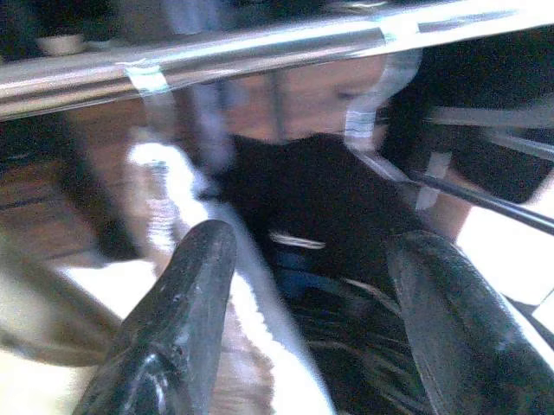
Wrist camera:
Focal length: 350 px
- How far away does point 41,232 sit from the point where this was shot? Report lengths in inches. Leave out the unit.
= 33.5
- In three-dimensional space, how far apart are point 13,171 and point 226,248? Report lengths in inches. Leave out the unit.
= 38.9
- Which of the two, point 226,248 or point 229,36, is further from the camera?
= point 229,36
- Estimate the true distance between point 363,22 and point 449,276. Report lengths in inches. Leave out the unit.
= 4.4
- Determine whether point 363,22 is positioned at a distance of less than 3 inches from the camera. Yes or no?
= no
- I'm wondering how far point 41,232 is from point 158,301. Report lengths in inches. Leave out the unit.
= 38.1
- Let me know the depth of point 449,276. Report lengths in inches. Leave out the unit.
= 2.7
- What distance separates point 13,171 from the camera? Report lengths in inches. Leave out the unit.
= 33.1
